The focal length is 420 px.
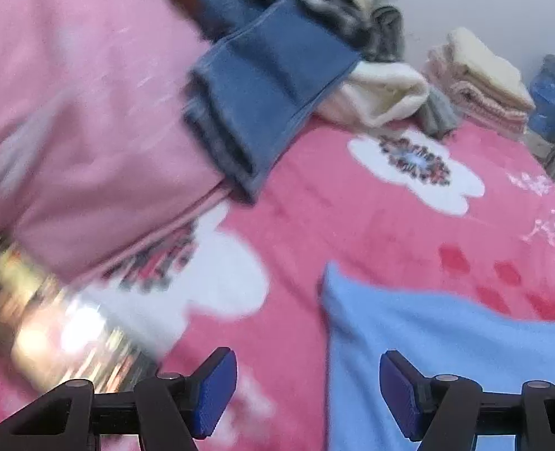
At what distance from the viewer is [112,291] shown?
0.30 m

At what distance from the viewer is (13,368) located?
0.22m

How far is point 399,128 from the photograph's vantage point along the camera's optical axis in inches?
27.86

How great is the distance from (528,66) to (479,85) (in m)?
1.15

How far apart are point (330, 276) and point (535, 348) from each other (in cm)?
25.1

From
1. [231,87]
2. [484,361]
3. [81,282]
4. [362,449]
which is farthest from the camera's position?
[231,87]

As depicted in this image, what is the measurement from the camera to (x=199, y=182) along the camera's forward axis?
14.58 inches

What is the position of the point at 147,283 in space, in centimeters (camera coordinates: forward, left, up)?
(32.0, 10.4, -4.4)

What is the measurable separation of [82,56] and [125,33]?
60 millimetres

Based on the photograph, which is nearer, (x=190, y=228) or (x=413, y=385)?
(x=413, y=385)

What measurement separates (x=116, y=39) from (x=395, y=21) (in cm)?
53.5

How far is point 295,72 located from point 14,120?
1.117 feet

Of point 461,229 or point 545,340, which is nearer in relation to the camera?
point 545,340

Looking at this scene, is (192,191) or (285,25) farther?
(285,25)

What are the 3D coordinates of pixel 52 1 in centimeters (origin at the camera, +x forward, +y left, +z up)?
(25.2, 17.3, 17.3)

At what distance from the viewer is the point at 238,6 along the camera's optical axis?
427 millimetres

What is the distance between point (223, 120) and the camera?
0.38m

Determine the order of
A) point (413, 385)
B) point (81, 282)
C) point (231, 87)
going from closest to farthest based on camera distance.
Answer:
point (413, 385)
point (81, 282)
point (231, 87)

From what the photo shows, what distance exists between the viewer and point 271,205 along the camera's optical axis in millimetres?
432

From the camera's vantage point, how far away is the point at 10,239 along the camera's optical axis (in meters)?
0.26

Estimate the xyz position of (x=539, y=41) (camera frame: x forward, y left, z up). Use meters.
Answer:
(1.534, -1.193, 0.893)

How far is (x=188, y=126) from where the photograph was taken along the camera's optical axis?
363 millimetres

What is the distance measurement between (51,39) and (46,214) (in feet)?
0.42
